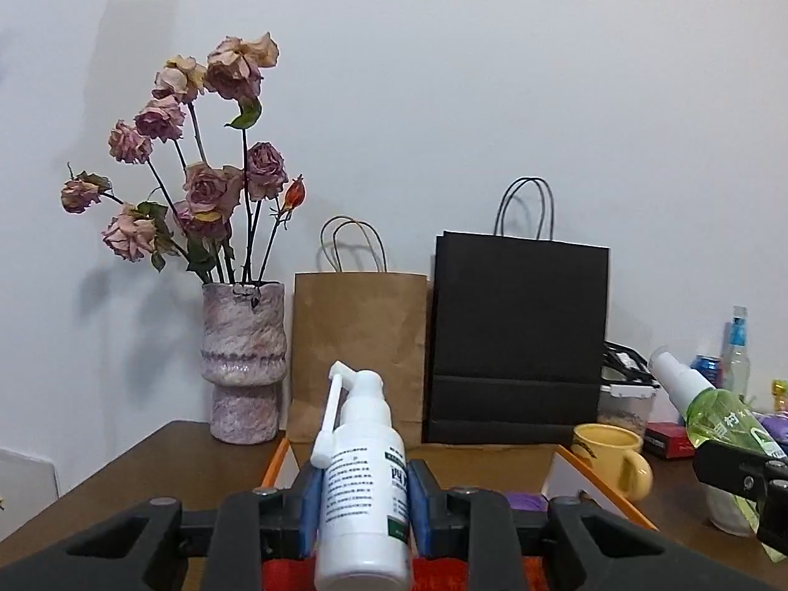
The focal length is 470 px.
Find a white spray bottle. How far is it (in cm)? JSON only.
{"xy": [363, 552], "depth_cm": 11.2}
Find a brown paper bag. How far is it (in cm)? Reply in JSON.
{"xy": [367, 320], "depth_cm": 68.4}
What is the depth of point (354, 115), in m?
0.695
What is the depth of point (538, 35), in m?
0.645
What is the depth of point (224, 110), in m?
0.706
